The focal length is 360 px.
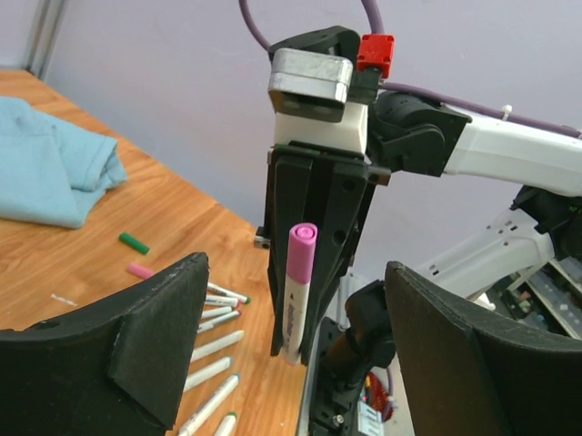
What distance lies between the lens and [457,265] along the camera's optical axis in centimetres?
43.2

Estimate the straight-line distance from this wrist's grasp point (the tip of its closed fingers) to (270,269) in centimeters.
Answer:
11.8

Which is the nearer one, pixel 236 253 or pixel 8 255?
pixel 8 255

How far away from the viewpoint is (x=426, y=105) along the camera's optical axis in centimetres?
29.6

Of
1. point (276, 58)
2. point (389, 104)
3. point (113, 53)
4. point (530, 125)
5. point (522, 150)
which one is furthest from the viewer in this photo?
point (113, 53)

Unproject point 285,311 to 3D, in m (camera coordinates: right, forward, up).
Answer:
(-0.006, 0.194, -0.049)

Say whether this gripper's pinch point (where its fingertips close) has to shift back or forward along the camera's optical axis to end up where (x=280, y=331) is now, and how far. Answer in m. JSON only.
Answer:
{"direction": "forward", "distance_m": 0.067}

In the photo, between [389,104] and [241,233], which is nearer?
[389,104]

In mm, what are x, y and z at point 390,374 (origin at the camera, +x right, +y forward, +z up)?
(155, 585, -254)

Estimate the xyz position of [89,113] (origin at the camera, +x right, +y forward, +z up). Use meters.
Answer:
(-0.441, 0.749, 0.229)

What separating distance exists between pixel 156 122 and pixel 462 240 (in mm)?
680

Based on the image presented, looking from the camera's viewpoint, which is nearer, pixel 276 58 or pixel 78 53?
pixel 276 58

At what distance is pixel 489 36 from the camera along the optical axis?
23.35 inches

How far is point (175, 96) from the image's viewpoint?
27.94 inches

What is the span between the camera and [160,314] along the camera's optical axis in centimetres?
9.9

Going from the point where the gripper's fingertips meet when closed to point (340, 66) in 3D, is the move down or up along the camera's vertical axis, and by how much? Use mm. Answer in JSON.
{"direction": "up", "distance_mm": 97}

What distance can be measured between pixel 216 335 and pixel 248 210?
14.44 inches

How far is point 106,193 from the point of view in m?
0.540

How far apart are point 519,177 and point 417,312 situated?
1.024ft

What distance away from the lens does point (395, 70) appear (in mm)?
636

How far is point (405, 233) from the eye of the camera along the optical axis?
0.751m

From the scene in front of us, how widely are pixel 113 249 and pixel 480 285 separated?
46.6cm

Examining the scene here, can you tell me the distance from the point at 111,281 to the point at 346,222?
33.1cm

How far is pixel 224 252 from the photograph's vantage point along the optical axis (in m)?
0.601

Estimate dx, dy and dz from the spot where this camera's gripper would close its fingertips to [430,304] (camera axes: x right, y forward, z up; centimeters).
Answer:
(3.7, -5.4, -0.4)

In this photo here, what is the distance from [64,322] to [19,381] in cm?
2.3

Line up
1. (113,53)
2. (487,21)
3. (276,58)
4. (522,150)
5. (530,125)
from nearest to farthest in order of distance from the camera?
1. (276,58)
2. (522,150)
3. (530,125)
4. (487,21)
5. (113,53)
